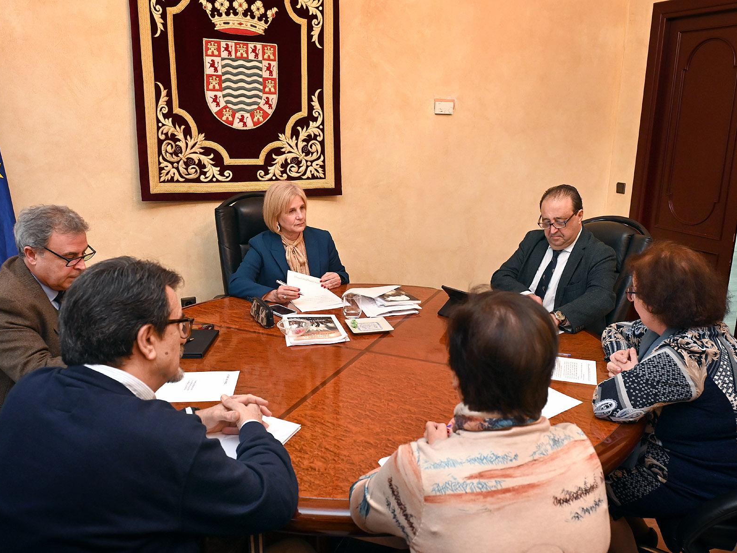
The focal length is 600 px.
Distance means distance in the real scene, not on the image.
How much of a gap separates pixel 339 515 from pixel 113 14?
2.86 meters

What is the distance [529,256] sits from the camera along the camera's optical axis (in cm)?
285

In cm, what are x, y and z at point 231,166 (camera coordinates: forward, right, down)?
(348, -79, -64)

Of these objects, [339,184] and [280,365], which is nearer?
[280,365]

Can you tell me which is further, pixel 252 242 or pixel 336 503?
pixel 252 242

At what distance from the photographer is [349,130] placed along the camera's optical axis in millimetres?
3821

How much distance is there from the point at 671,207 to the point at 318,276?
2.77m

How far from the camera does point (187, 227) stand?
11.4 ft

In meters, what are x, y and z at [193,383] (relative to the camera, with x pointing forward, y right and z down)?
(1.77, -0.51, 0.32)

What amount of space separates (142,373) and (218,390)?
0.57 meters

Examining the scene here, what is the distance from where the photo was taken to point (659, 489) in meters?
1.59

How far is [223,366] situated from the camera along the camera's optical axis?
74.9 inches

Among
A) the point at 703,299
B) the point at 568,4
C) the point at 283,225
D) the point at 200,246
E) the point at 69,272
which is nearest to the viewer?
the point at 703,299

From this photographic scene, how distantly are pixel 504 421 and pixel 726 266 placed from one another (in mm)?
3563

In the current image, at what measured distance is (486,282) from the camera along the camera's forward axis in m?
4.48

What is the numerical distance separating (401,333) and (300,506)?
3.56ft

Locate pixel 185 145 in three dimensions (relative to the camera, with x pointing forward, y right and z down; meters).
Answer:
(3.33, -1.02, -0.73)

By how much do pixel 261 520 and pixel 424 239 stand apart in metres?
3.26

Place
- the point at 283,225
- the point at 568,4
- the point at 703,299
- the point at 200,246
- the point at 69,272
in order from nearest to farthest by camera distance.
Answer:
the point at 703,299
the point at 69,272
the point at 283,225
the point at 200,246
the point at 568,4

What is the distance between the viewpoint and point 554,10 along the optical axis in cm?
420

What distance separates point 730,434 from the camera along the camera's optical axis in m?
1.53

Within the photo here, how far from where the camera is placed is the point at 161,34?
3149 millimetres

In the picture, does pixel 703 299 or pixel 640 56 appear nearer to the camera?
pixel 703 299
